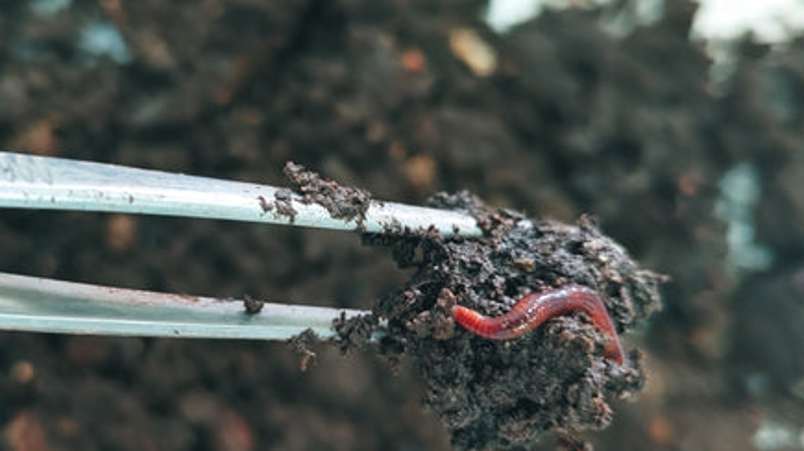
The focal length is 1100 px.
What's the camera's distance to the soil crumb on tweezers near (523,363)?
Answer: 4.7 inches
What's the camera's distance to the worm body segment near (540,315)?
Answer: 4.6 inches
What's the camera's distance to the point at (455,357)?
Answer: 4.7 inches
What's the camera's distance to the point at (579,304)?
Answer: 4.6 inches
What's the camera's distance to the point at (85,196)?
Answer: 4.1 inches
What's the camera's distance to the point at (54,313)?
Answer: 4.3 inches
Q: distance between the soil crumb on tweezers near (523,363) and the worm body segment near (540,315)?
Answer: 0.3 inches
